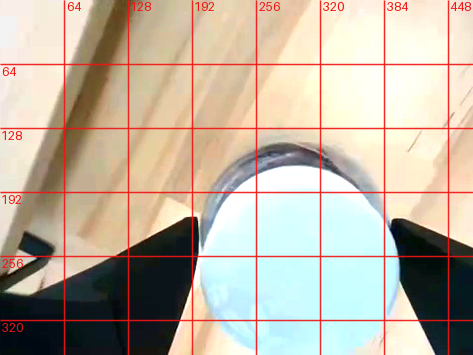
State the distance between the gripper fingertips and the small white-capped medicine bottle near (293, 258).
approximately 2.9 centimeters
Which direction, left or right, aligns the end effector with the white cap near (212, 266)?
left
